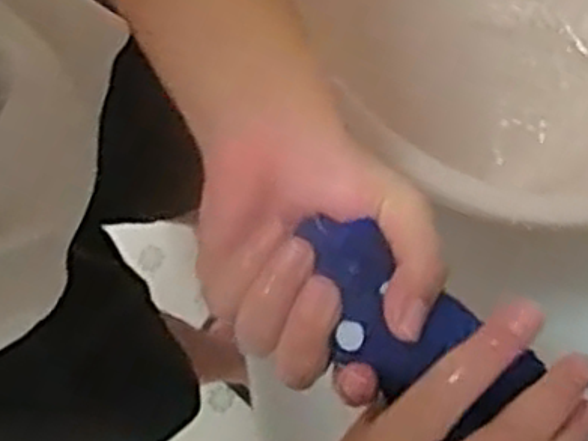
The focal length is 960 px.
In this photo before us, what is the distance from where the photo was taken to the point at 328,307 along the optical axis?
1.271ft

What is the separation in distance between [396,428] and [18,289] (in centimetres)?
29.9

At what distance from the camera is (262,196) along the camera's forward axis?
16.24 inches

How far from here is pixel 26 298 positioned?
611 mm

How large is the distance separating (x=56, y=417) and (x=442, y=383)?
68.6cm

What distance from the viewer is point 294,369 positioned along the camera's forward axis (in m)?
0.402

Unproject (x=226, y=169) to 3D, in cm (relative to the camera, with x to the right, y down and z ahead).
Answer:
(-2.7, -2.2, 42.0)

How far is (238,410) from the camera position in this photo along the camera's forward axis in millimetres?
1443

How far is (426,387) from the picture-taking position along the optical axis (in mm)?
373

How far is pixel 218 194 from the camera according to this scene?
0.418m

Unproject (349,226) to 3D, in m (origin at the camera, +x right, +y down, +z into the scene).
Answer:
(0.024, 0.003, 0.400)

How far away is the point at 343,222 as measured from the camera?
1.317ft

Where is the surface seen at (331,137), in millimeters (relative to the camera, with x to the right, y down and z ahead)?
(17, -35, 413)

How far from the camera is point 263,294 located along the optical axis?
1.295 feet
